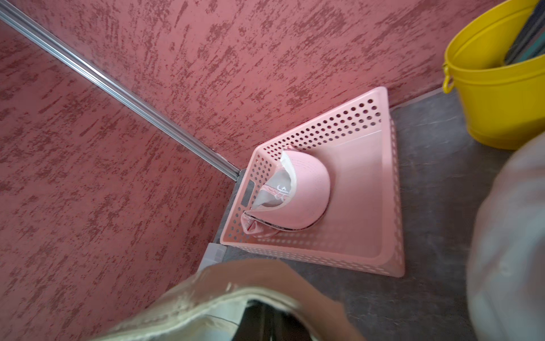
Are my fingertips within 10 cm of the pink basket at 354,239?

No

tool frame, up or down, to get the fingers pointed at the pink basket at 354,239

Down

